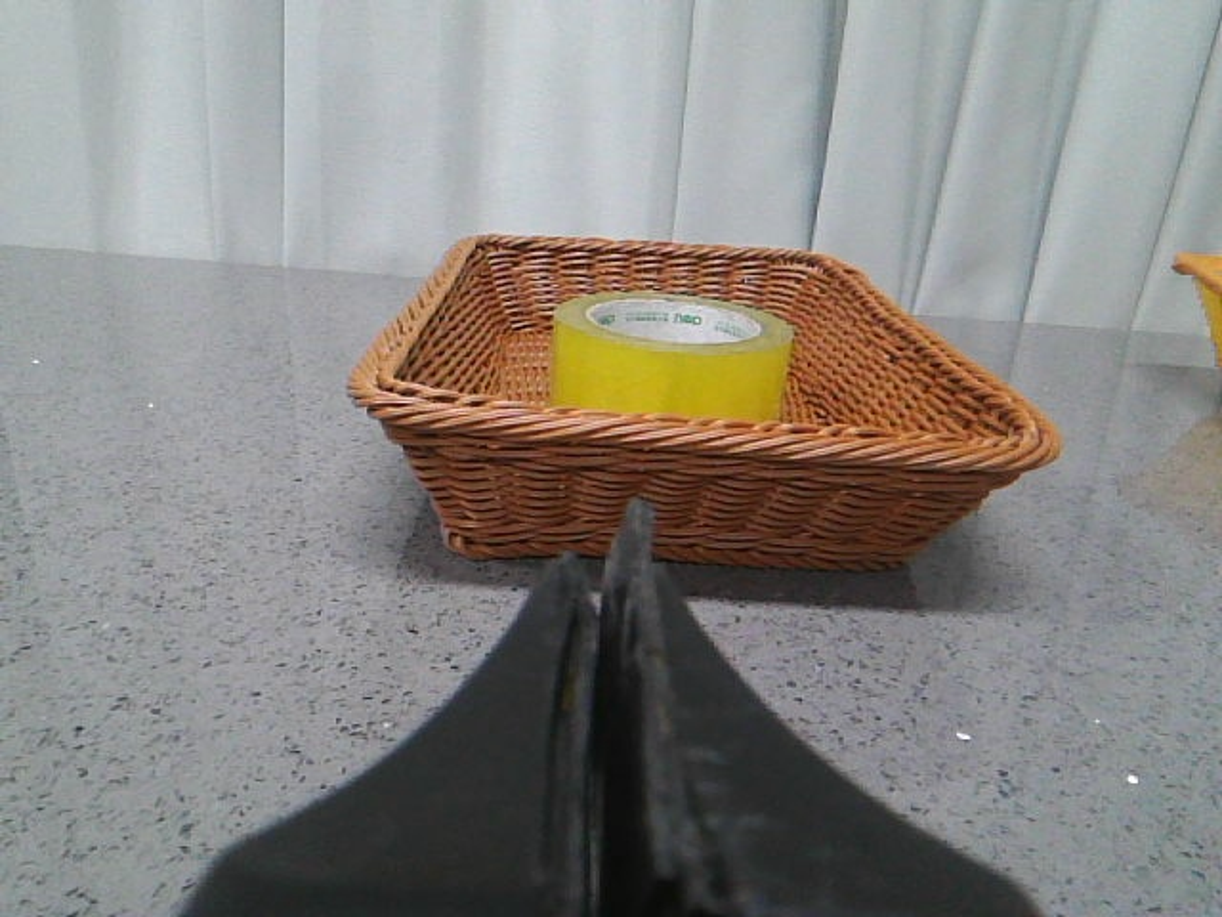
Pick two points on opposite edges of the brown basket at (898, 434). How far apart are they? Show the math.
Real span ≈ 23.9 cm
Edge pixels: (349, 391), (1038, 414)
Span in the image = √((1038 − 349)² + (414 − 391)²) = 689 px
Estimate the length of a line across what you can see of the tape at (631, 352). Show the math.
Real span ≈ 10.3 cm
Edge pixels: (554, 347), (787, 361)
Span in the image = √((787 − 554)² + (361 − 347)²) = 233 px
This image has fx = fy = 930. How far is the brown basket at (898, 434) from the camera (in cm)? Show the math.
Distance = focal length × real span ÷ span in the image = 930 × 23.9 ÷ 689 = 32.3 cm
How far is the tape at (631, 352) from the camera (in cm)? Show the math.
Distance = focal length × real span ÷ span in the image = 930 × 10.3 ÷ 233 = 41.1 cm
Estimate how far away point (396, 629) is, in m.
0.294
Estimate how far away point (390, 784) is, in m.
0.068
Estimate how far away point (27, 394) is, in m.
0.461
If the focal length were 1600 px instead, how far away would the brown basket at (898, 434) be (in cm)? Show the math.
Distance = focal length × real span ÷ span in the image = 1600 × 23.9 ÷ 689 = 55.5 cm
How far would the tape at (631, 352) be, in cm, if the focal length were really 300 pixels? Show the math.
Distance = focal length × real span ÷ span in the image = 300 × 10.3 ÷ 233 = 13.3 cm
